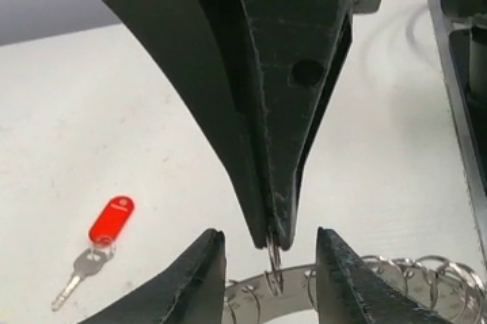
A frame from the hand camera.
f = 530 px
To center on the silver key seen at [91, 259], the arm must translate left.
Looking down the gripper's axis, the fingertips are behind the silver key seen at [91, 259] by 122 millimetres.
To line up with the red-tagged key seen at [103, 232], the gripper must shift left.
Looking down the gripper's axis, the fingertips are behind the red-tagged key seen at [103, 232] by 142 millimetres.
